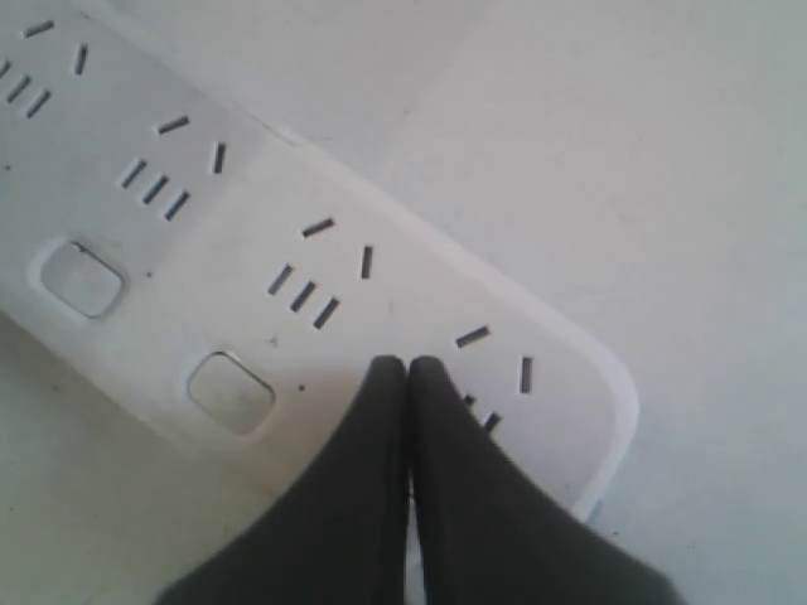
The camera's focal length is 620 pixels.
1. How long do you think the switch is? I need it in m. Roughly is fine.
close to 0.02m
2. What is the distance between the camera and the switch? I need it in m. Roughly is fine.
Estimated at 0.13m.
